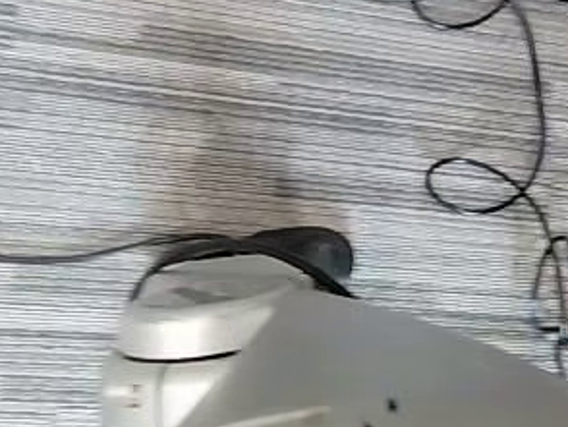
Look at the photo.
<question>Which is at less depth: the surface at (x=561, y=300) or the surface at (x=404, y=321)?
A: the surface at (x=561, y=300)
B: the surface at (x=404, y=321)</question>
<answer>B</answer>
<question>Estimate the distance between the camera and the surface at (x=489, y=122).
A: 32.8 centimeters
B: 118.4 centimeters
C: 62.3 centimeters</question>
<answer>C</answer>
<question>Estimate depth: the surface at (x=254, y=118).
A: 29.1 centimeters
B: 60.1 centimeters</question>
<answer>B</answer>
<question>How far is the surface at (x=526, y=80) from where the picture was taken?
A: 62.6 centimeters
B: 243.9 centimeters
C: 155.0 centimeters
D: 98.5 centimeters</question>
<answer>A</answer>
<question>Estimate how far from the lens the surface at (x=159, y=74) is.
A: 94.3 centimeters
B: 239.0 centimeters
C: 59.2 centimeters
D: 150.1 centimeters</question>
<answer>C</answer>
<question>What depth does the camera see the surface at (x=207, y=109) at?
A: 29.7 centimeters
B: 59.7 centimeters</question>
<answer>B</answer>
